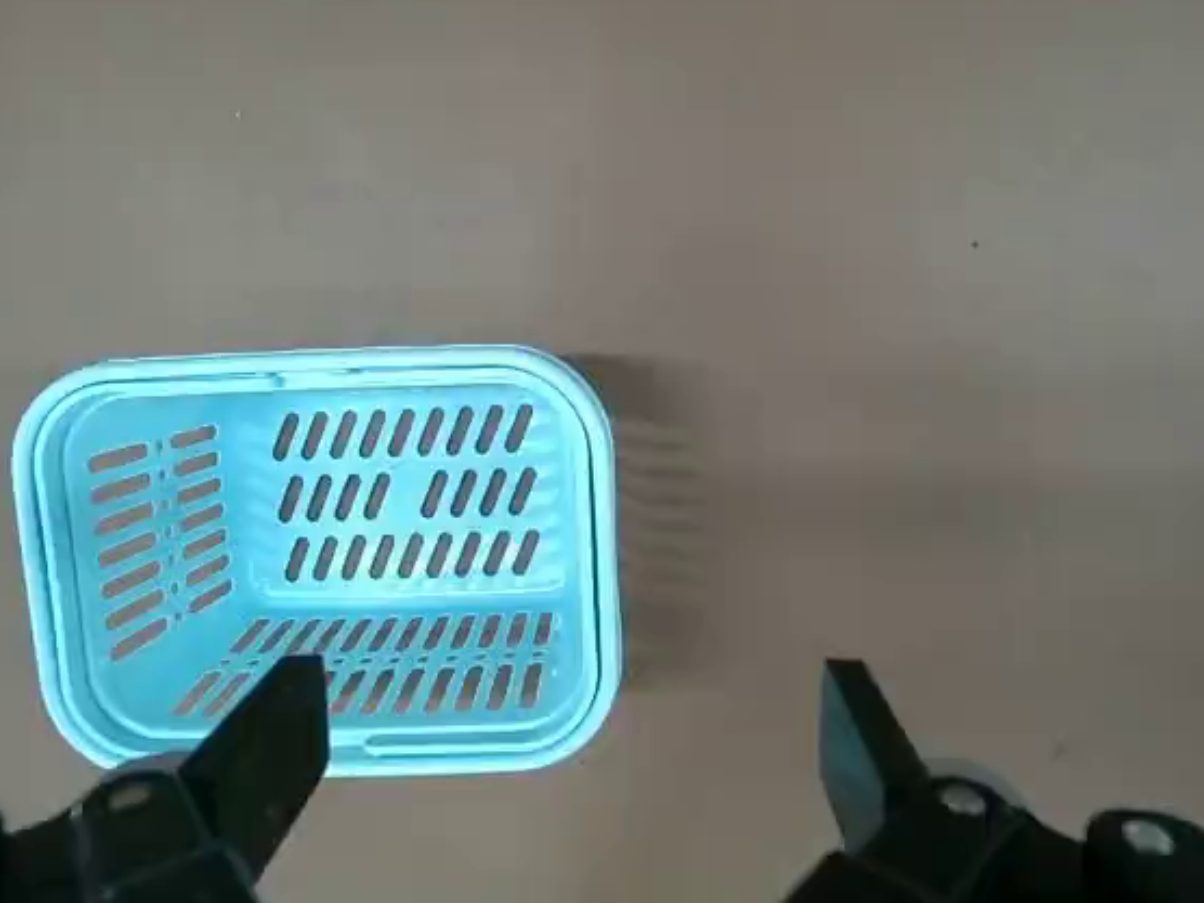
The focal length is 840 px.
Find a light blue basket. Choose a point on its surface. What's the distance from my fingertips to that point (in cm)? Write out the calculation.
Where the fingertips would meet: pixel (578, 672), depth ≈ 15.6 cm
Light blue basket: pixel (319, 369), depth ≈ 43.8 cm
Forward = object depth - fingertip depth = 43.8 - 15.6 = 28.2 cm
Right of the fingertips ≈ -15.0 cm
Down from the fingertips ≈ -6.7 cm
Distance = √(forward² + right² + down²) = √(28.2² + (-15.0)² + (-6.7)²) = 32.6 cm
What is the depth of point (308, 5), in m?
0.589
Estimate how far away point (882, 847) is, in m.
0.087
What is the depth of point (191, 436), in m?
0.578
